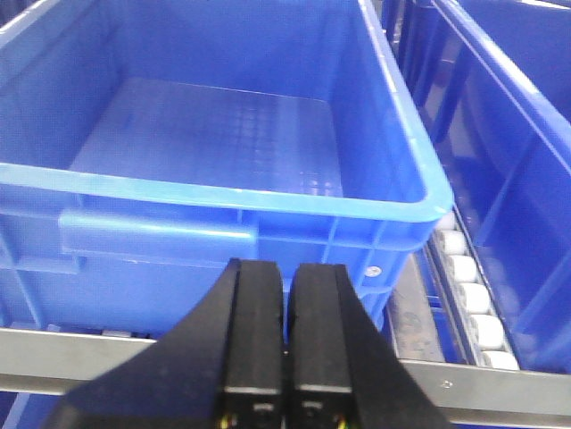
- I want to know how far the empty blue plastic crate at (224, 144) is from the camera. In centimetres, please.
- About 54 cm.
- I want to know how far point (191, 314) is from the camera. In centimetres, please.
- About 9 cm.
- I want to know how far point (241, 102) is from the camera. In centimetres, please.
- About 61 cm.
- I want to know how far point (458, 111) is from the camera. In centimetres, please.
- About 50 cm.
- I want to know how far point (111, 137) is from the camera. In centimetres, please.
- About 51 cm.
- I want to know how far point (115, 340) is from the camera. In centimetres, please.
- About 31 cm.
